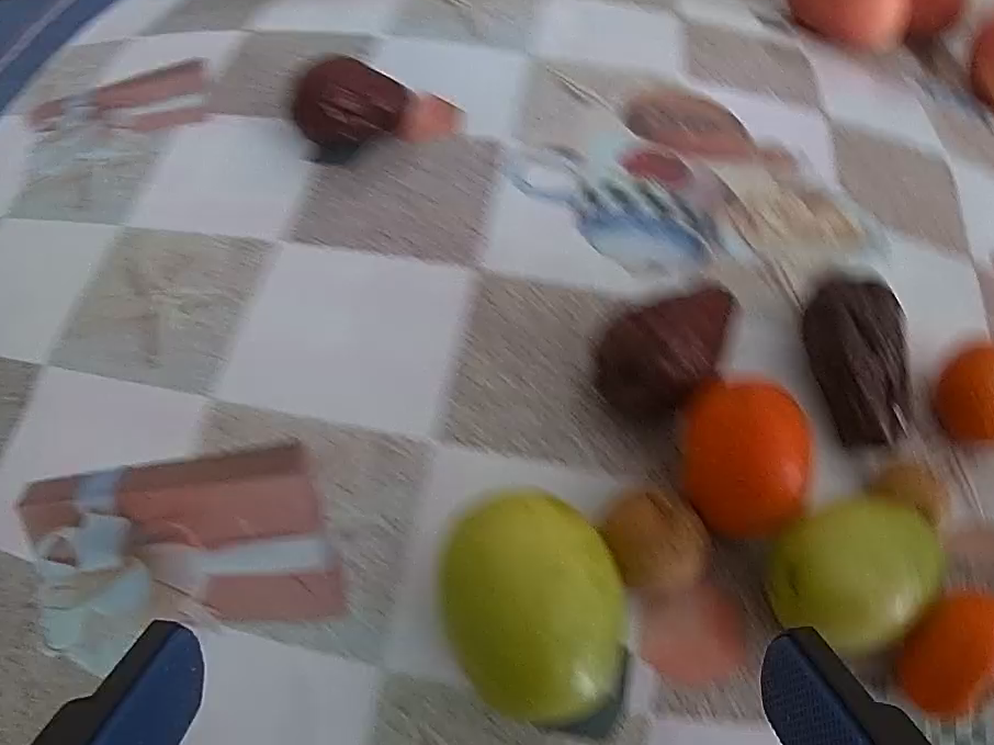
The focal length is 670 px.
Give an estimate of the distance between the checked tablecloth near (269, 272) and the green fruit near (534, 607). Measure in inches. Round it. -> 5 inches
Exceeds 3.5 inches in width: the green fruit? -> No
